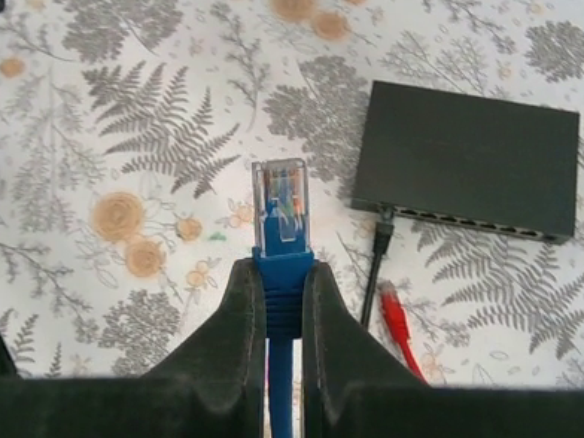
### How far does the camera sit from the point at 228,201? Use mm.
~452mm.

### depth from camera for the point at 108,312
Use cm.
~42.8cm.

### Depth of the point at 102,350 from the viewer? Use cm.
~42.0cm.

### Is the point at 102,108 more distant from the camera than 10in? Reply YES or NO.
YES.

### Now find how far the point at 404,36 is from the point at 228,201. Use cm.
~20.7cm.

